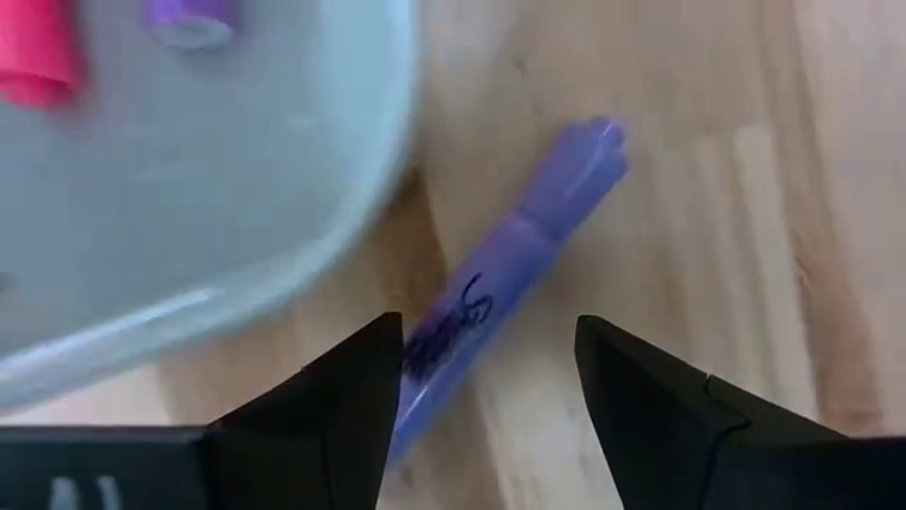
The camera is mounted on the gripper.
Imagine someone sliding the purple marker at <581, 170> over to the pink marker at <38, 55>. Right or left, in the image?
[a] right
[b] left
b
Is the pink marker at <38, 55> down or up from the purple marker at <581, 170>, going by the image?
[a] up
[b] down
a
